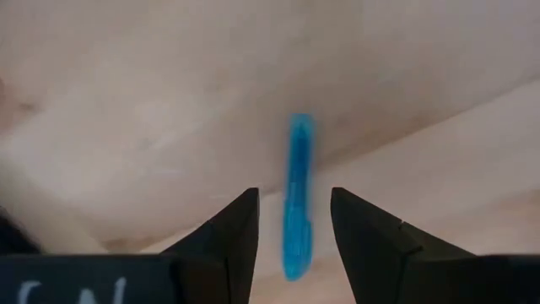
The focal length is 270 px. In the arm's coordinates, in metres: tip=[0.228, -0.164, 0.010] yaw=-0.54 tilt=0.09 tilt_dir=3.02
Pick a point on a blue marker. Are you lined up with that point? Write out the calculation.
Blue marker: at (297, 222)
Going straight down, the gripper lands at: (297, 176)
Offset right in the picture ≈ 0.002 m
Offset up in the picture ≈ -0.026 m
Picture right, in the arm's axes = (cos(yaw), sin(yaw)) = (cos(-0.54), sin(-0.54)) = (0.858, -0.514)
Picture up, in the arm's axes = (-sin(yaw), cos(yaw)) = (0.514, 0.858)
Move = offset right × picture right + offset up × picture up = 0.002 × (0.858, -0.514) + (-0.026) × (0.514, 0.858) = (-0.012, -0.023) m
Target = tip + move = (0.228, -0.164) + (-0.012, -0.023) = (0.216, -0.187) m
Distance to move = √((-0.012)² + (-0.023)²) = 0.026 m
Lined up (within 0.02 m)? 0.026 ≥ 0.02, so no
